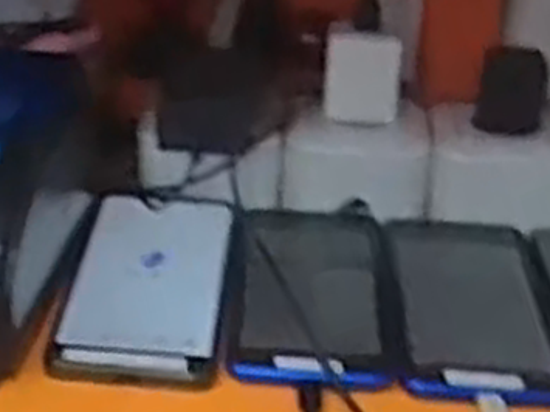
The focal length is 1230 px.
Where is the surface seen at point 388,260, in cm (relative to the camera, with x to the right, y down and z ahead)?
(5.8, 2.9, 65.1)

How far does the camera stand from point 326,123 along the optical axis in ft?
2.32

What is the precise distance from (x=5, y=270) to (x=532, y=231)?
0.31 metres

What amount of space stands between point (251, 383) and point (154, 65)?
257 millimetres

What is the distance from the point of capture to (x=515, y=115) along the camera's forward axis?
0.72m

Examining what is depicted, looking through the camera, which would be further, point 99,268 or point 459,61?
point 459,61

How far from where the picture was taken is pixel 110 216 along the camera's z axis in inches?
26.49

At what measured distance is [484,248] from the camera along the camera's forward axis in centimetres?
66.8

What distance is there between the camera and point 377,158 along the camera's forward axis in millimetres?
704

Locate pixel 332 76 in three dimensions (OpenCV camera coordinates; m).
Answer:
(0.032, -0.072, 0.699)

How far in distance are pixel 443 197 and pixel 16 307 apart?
272 mm

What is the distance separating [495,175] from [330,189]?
0.09 metres

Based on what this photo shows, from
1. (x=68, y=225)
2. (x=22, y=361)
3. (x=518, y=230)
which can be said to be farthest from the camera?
(x=518, y=230)

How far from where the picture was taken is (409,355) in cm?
57.4

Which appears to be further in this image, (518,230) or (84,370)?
(518,230)

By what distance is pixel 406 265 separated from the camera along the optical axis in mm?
647

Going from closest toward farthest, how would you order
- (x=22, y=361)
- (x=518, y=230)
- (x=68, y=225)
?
(x=22, y=361), (x=68, y=225), (x=518, y=230)

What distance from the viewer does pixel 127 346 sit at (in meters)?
0.57

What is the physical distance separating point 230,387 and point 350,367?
0.186ft

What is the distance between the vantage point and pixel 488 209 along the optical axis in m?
0.70

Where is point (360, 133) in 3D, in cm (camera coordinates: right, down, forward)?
(4.7, -4.0, 70.5)

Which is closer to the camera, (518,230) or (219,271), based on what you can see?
(219,271)

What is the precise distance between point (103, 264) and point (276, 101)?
0.16 metres
